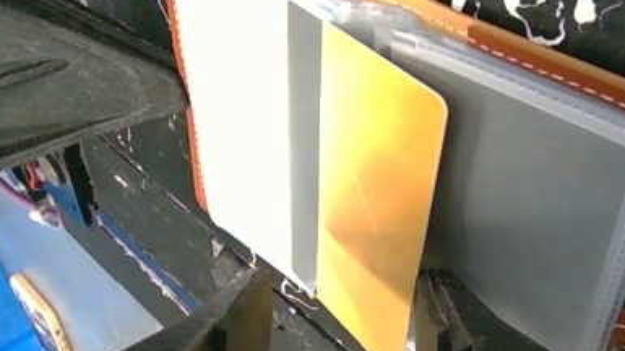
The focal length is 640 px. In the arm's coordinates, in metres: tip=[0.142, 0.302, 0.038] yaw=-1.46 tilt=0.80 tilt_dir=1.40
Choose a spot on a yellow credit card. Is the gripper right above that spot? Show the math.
Yellow credit card: at (382, 119)
Going straight down, the gripper lands at: (369, 260)
Offset right in the image ≈ 0.002 m
Offset up in the image ≈ 0.040 m
Image right, in the arm's axes = (cos(yaw), sin(yaw)) = (cos(-1.46), sin(-1.46)) = (0.111, -0.994)
Image up, in the arm's axes = (-sin(yaw), cos(yaw)) = (0.994, 0.111)
Move = offset right * image right + offset up * image up = 0.002 * (0.111, -0.994) + 0.040 * (0.994, 0.111) = (0.040, 0.002) m
New position = tip + move = (0.142, 0.302) + (0.040, 0.002) = (0.182, 0.304) m
Length of the move = sqrt(0.040^2 + 0.002^2) = 0.040 m
Lined up (within 0.02 m)? 0.040 >= 0.02, so no
